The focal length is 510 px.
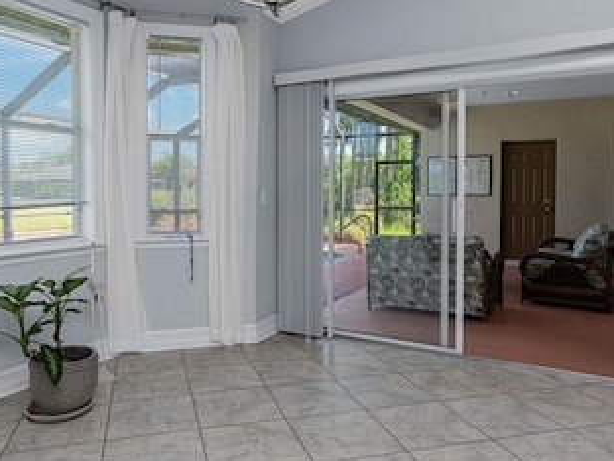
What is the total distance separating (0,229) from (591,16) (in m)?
4.03

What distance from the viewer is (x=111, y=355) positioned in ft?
12.5

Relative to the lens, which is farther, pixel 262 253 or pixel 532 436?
pixel 262 253

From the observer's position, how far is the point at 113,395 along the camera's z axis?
10.4 feet

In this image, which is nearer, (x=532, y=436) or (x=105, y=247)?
(x=532, y=436)

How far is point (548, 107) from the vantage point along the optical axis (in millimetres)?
8194

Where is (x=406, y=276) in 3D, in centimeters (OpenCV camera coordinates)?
(86, 39, 465)

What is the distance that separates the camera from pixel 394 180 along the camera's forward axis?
166 inches

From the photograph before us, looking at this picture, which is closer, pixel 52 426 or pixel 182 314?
pixel 52 426

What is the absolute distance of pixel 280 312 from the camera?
14.8 feet

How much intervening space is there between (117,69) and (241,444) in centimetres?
263

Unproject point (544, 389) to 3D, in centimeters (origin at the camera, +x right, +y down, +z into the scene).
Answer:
(148, 98, 342)

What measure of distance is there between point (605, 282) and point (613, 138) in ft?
11.8

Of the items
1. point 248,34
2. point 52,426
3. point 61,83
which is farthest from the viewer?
point 248,34

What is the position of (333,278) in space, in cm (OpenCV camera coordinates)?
(21, 40, 448)

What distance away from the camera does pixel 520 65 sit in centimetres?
352

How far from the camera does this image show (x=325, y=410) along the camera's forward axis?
303 cm

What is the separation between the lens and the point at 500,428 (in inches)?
113

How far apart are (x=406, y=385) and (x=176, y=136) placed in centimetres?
248

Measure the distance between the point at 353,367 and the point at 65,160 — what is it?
8.32ft

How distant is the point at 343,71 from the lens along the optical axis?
401 cm

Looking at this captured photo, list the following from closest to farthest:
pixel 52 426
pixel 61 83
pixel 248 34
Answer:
1. pixel 52 426
2. pixel 61 83
3. pixel 248 34

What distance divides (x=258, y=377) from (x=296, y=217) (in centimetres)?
139
